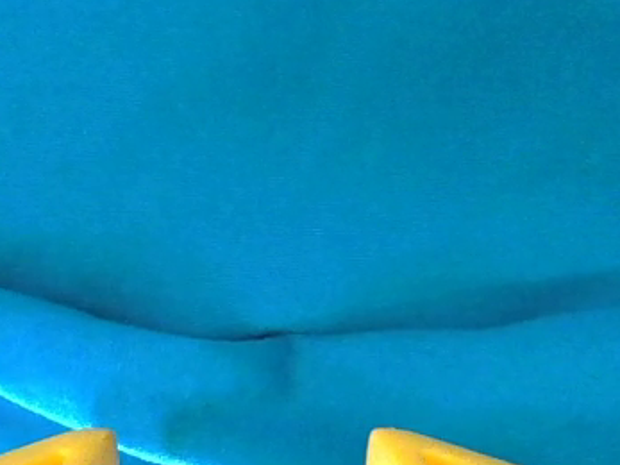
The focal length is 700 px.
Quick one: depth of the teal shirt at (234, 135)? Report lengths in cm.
14.2 cm
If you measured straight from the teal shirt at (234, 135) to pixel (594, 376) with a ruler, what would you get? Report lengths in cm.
8.1 cm
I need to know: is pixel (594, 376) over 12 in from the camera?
no
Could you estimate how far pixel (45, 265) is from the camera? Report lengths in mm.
168 mm
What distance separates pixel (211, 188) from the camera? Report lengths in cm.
14.8 cm
